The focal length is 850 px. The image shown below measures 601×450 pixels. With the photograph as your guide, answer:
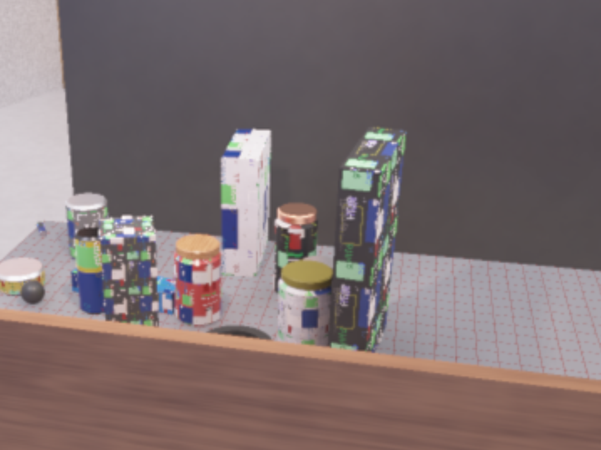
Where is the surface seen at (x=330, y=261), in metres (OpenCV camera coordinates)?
(0.045, 0.057, 1.311)

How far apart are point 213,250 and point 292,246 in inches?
5.95

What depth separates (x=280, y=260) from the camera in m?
1.39

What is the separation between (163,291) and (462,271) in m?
0.54

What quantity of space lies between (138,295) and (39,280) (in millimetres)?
332

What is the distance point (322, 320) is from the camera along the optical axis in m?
1.20

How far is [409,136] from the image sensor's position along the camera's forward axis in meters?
1.71

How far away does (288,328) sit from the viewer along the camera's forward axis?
3.970 ft

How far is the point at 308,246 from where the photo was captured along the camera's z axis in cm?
137.5

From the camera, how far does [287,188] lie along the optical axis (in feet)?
5.84

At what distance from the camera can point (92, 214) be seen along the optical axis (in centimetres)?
146.8

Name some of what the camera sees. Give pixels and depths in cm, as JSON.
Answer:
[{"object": "can", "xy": [17, 275], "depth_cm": 136.9}, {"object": "box", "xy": [129, 270], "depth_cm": 112.0}, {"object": "jar", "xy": [293, 236], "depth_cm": 136.1}]

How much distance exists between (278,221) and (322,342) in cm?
24.2

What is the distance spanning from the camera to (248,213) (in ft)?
4.71

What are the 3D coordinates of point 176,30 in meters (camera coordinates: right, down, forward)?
(-0.245, -0.383, 1.687)
